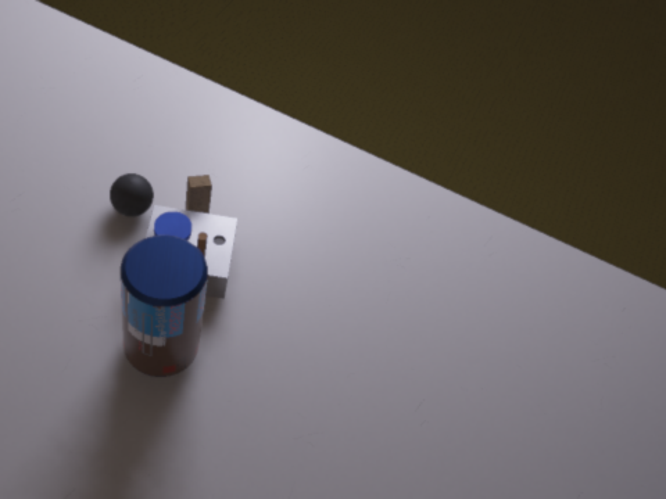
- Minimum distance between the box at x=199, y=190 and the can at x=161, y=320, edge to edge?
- 4.2 in
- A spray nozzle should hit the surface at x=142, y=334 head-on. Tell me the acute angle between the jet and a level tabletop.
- 0°
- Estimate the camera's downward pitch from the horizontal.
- 51°
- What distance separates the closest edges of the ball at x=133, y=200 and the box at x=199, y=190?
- 1.2 in
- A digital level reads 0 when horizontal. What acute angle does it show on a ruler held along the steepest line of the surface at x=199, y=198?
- 90°
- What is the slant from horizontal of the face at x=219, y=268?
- 0°
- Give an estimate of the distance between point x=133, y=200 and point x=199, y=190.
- 2.5 in
